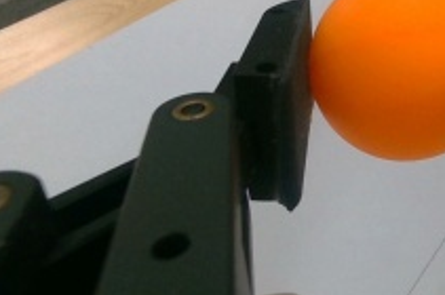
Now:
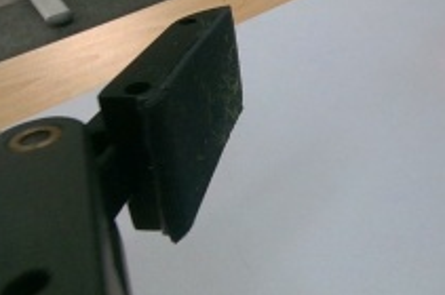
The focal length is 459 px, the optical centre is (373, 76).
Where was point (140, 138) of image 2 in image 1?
on the gripper
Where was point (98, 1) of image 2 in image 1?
hidden
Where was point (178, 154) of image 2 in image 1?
on the gripper
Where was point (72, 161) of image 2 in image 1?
on the gripper
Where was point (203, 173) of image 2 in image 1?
on the gripper
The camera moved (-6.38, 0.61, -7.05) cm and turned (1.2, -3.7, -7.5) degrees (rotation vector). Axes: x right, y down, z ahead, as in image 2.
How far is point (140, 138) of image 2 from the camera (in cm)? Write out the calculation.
Same point in image 1: it moves with the camera, so can't triangulate
Estimated depth ≈ 7.3 cm
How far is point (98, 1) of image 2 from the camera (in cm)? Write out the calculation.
Same point in image 1: hidden, so can't triangulate
Estimated depth ≈ 150.3 cm
